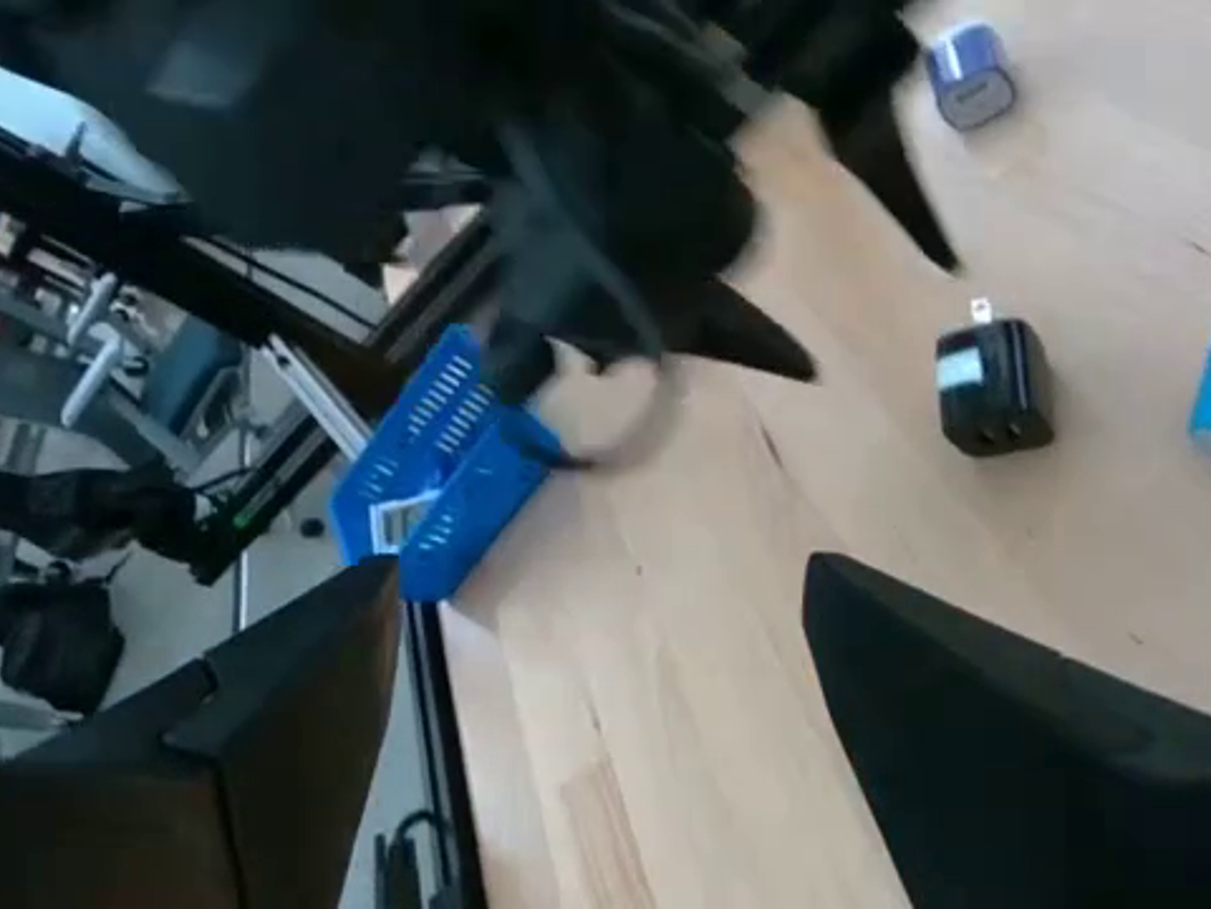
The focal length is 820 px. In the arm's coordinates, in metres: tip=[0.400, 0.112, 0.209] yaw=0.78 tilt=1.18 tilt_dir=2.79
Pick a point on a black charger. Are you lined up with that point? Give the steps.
Black charger: pixel (990, 354)
Where the gripper would land if lowered vertically: (1124, 832)
Gap right in the image ≈ 0.023 m (as if seen from straight overhead; perspective puts the point's pixel left of the landing spot)
Gap up in the image ≈ 0.148 m
Image right, in the arm's axes = (cos(yaw), sin(yaw)) = (cos(0.78), sin(0.78)) = (0.711, 0.703)
Image up, in the arm's axes = (-sin(yaw), cos(yaw)) = (-0.703, 0.711)
Move = gap right · image right + gap up · image up = 0.023 · (0.711, 0.703) + 0.148 · (-0.703, 0.711) = (-0.088, 0.121) m
Target = tip + move = (0.400, 0.112) + (-0.088, 0.121) = (0.312, 0.233) m
Length of the move = √((-0.088)² + 0.121²) = 0.150 m
Lined up (within 0.02 m)? 0.150 ≥ 0.02, so no
